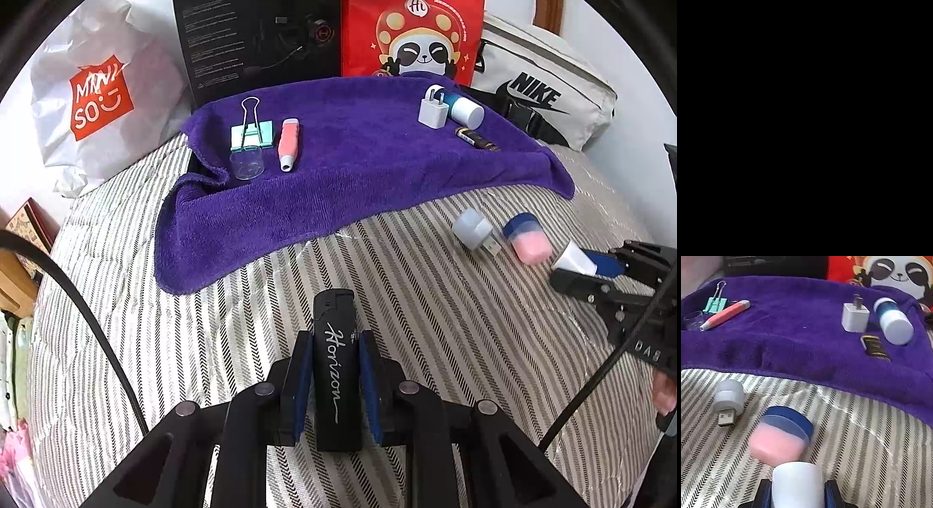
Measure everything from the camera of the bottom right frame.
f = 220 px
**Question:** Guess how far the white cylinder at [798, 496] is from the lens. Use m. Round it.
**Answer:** about 0.09 metres

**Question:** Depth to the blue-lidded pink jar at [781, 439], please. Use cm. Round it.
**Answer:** about 12 centimetres

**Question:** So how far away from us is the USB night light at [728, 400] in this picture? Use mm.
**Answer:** about 142 millimetres

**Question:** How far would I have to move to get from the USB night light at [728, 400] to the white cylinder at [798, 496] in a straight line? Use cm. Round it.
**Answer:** about 9 centimetres

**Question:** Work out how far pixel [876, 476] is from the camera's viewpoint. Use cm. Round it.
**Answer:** about 12 centimetres

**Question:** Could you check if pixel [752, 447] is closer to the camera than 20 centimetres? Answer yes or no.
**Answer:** yes

